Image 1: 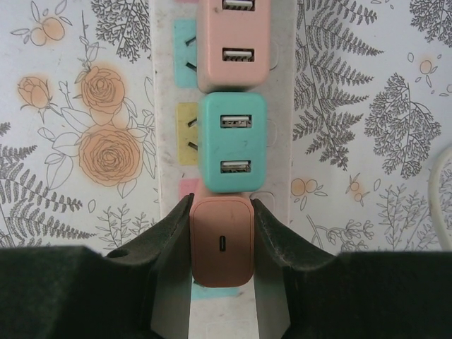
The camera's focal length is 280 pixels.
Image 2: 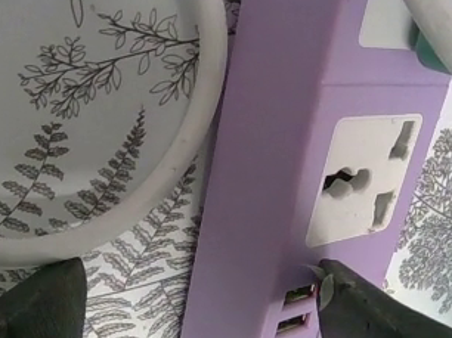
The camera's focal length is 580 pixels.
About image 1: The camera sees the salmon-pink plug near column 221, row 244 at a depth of 5 inches.
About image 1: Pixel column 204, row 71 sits 4 inches from the camera.
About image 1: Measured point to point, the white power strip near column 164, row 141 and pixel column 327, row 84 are 5 inches apart.
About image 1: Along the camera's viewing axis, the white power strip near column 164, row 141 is 6 inches out.
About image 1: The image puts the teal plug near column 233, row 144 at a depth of 4 inches.
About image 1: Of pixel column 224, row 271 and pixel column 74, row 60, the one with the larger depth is pixel column 74, row 60.
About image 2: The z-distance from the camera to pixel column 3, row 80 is 5 inches.
